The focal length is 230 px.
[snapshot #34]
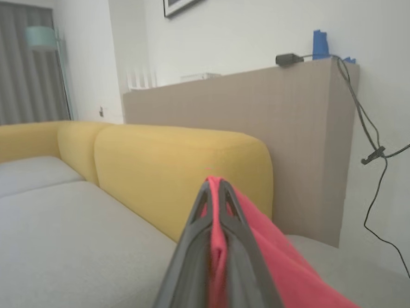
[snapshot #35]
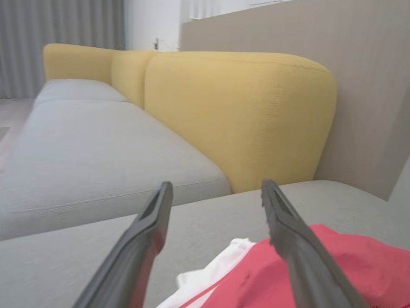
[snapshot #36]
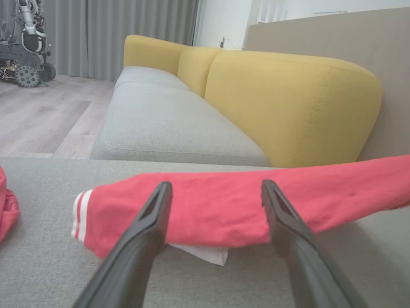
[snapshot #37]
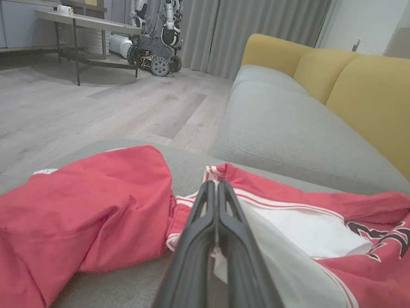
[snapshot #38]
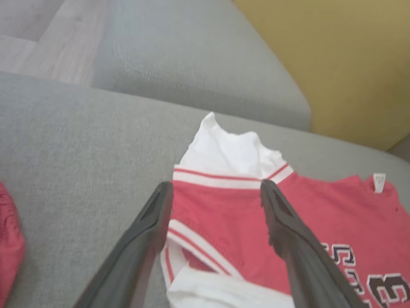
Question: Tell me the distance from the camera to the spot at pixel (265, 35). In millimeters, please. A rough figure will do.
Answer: 982 mm.

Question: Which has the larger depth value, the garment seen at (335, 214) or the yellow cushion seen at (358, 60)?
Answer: The yellow cushion.

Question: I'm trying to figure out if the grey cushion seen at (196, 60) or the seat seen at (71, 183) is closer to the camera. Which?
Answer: The seat.

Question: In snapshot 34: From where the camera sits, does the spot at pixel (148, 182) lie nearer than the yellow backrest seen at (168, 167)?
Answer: No.

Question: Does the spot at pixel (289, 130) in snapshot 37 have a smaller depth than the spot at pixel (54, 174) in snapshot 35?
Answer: No.

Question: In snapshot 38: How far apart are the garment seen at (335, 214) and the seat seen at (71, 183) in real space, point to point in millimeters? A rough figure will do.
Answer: 293 mm.

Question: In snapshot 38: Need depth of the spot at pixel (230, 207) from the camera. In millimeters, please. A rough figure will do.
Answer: 224 mm.

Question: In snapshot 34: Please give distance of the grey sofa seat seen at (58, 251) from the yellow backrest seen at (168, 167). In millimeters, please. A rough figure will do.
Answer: 420 mm.

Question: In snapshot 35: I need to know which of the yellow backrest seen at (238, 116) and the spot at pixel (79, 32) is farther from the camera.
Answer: The spot at pixel (79, 32).

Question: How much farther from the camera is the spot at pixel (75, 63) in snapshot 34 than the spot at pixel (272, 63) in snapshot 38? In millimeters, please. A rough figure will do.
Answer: 1850 mm.

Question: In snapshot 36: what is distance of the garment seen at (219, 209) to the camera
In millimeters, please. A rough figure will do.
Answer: 244 mm.

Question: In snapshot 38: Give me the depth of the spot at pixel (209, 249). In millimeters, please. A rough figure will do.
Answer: 185 mm.

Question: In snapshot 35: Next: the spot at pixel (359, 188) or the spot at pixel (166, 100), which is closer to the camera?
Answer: The spot at pixel (359, 188).

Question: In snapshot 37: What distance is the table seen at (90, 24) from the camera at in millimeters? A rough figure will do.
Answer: 1649 mm.

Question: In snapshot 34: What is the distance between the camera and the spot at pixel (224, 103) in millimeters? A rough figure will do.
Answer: 965 mm.

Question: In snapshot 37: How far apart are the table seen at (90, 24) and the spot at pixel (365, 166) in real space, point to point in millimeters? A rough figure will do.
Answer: 1887 mm.

